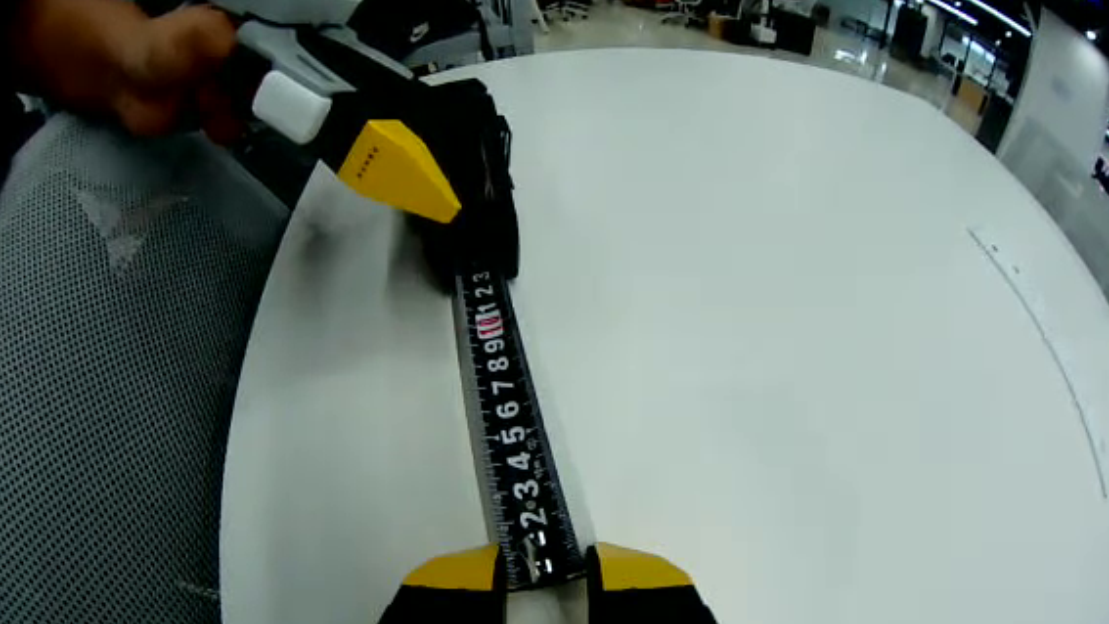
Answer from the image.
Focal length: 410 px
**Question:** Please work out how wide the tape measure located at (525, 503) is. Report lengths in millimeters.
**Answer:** That'd be about 24 millimeters.

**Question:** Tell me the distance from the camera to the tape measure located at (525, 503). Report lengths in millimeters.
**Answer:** Roughly 123 millimeters.

